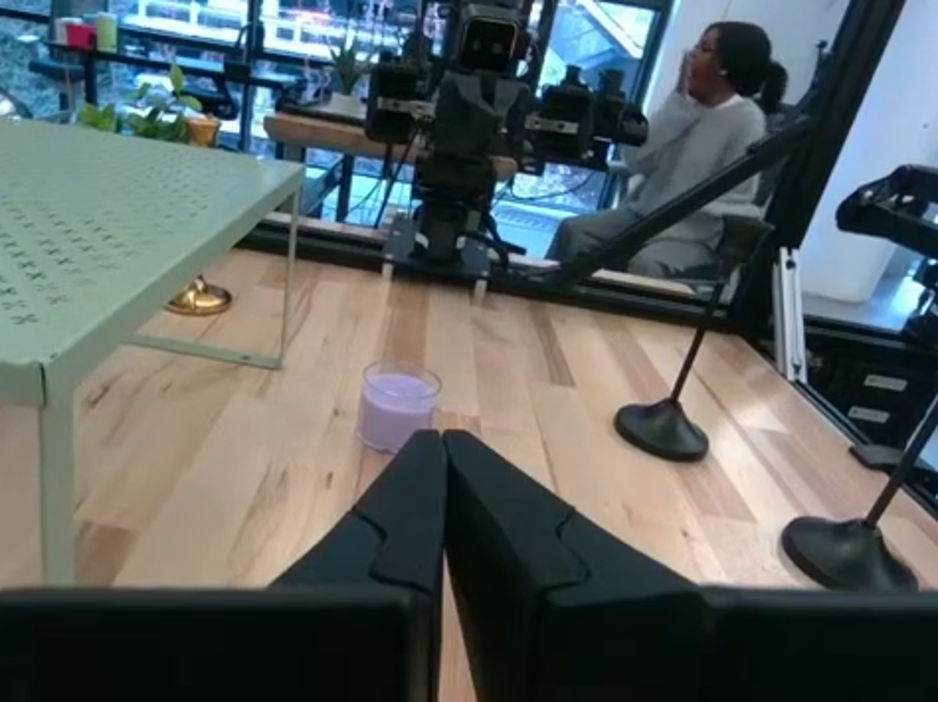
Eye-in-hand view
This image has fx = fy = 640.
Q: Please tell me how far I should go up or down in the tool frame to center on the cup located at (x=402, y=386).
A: You'd move 4.5 inches down.
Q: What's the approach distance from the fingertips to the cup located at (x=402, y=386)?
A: 12.0 inches or so.
